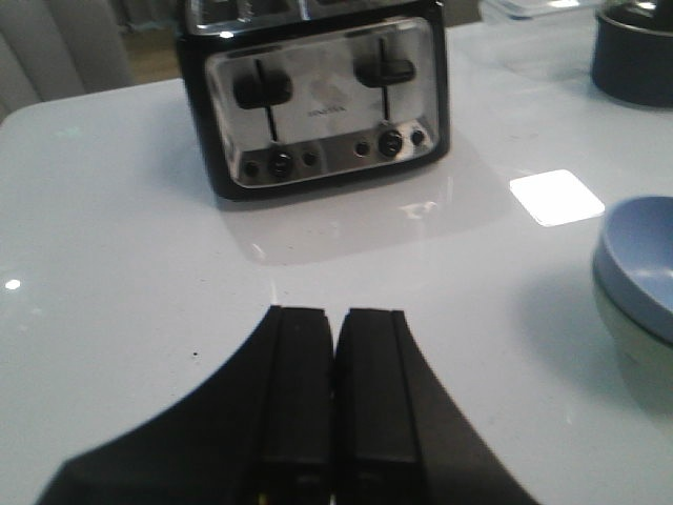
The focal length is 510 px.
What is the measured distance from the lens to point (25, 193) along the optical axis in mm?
626

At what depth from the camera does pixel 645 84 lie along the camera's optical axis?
2.032 ft

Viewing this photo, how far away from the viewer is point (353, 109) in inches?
20.11

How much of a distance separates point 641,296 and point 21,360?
1.457 feet

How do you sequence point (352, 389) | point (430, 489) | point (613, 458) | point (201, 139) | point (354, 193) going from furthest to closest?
point (354, 193)
point (201, 139)
point (613, 458)
point (352, 389)
point (430, 489)

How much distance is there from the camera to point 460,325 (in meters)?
0.39

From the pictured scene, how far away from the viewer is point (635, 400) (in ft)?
1.08

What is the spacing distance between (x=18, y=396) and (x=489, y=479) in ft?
1.38

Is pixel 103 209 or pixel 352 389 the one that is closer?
pixel 352 389

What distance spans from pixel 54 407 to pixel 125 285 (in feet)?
0.41

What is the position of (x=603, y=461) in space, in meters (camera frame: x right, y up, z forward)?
(0.155, -0.135, 0.303)

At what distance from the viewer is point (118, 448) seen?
2.63 inches

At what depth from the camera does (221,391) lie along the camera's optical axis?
0.270 ft

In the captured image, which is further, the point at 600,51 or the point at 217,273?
the point at 600,51

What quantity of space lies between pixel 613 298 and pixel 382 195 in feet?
0.88

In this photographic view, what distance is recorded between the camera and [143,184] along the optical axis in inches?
24.21

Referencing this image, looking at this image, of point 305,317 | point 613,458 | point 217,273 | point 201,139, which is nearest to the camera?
point 305,317

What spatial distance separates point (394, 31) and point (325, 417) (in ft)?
1.46

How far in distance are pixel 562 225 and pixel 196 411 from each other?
0.46 metres

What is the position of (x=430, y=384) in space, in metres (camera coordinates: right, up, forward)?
(0.016, -0.027, 0.090)

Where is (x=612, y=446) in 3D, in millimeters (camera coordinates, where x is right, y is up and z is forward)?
(164, -129, 309)

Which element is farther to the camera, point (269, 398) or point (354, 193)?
point (354, 193)

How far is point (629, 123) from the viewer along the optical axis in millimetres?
601
